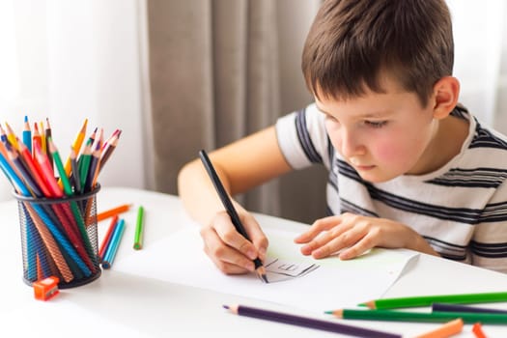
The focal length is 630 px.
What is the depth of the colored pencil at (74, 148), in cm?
65.7
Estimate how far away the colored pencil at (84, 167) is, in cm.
62.4
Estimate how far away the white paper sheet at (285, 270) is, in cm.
68.5
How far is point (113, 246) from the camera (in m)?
0.760
